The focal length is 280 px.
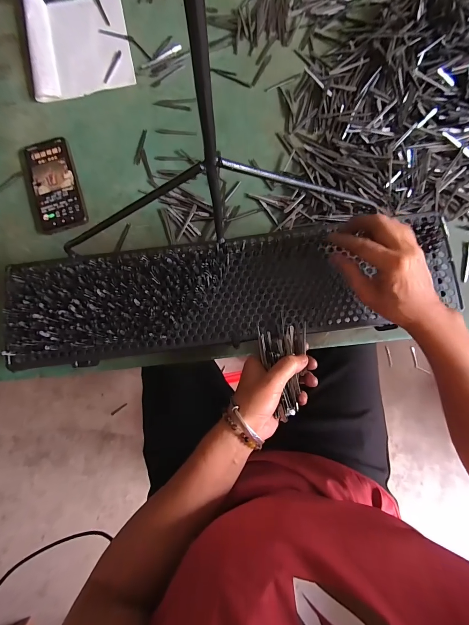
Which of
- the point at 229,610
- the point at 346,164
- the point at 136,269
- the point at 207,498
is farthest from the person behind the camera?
the point at 346,164

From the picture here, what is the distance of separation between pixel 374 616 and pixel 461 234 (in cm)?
49.9

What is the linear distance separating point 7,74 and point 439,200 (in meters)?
0.79

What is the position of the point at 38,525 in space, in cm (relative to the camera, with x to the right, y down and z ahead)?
(-70.0, 76.0, 98.8)

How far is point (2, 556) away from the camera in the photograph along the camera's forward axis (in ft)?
3.20

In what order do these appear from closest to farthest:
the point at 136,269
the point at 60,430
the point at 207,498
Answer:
1. the point at 207,498
2. the point at 136,269
3. the point at 60,430

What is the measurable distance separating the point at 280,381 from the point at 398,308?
0.14 meters

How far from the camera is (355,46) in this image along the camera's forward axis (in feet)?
1.58

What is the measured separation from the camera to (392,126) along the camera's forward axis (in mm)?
452

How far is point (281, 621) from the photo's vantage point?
0.19 meters

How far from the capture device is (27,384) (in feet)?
3.34

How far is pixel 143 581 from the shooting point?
0.26 meters

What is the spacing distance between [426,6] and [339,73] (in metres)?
0.17

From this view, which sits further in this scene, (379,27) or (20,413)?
(20,413)

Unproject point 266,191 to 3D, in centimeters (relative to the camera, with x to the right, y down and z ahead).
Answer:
(5.3, -20.0, 45.9)

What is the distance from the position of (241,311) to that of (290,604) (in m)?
0.27

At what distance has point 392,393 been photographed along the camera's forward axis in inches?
40.08

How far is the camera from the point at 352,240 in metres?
0.30

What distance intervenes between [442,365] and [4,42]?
0.88 m

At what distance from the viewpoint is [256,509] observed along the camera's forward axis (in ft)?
0.87

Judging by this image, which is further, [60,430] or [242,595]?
[60,430]

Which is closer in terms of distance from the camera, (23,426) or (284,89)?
(284,89)

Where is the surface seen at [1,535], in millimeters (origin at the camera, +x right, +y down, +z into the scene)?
(-820, 786, 977)
